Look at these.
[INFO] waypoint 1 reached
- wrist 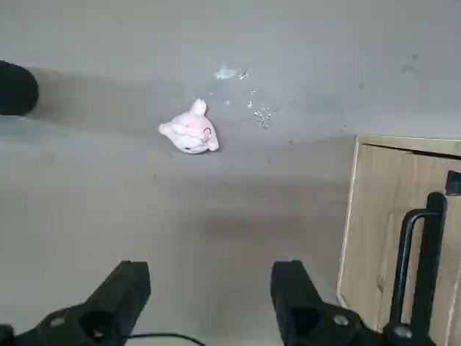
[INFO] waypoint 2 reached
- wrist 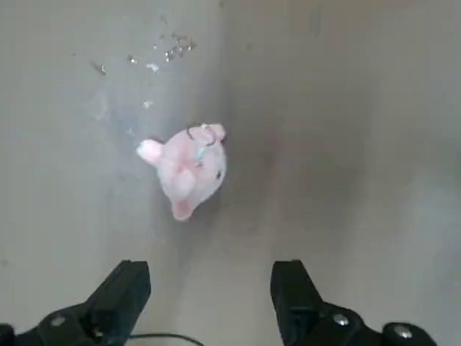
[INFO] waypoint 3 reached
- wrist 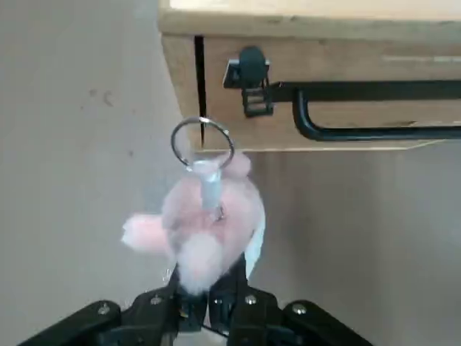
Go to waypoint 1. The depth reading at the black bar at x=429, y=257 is 31.9 cm.
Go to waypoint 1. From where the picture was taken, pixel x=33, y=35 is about 54.1 cm away.
